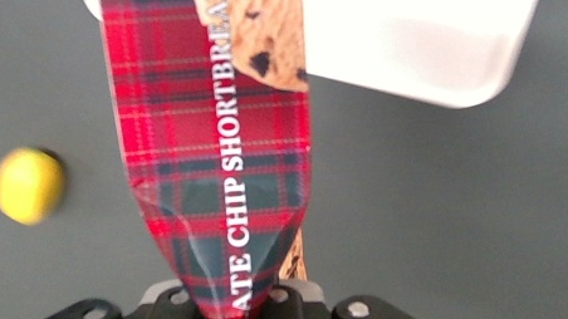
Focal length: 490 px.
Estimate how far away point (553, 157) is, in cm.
43.6
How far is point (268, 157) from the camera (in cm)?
10.0
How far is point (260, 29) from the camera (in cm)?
9.5
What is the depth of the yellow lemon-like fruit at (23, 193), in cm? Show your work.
Actual size ~ 7.6 cm
Endpoints: (11, 218), (44, 152)
Size in the image = sqrt((44 - 11)**2 + (218 - 152)**2) = 74 px
Distance from the camera = focal length * actual size / size in the image = 490 * 7.6 / 74 = 50.3 cm
